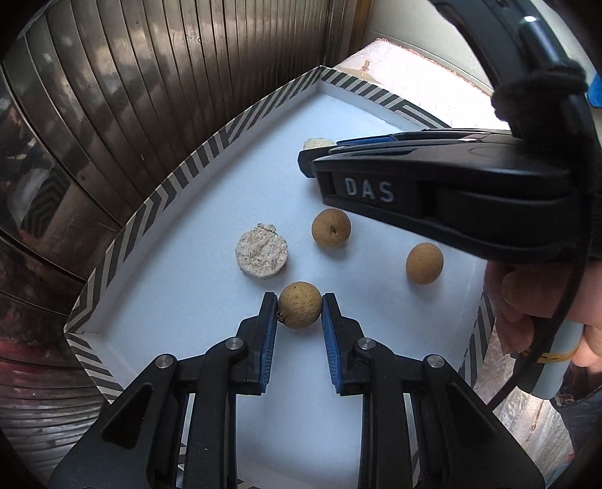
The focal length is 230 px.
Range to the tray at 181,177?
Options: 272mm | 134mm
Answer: 134mm
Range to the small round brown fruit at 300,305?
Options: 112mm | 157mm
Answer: 112mm
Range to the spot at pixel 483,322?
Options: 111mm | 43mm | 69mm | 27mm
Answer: 111mm
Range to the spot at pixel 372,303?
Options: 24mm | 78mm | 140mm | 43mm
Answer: 140mm
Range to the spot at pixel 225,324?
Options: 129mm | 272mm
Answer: 129mm
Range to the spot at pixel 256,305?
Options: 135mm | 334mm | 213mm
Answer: 135mm
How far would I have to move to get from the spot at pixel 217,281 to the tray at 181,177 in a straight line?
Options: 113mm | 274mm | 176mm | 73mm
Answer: 73mm
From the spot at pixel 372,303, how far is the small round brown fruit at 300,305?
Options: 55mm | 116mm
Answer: 55mm
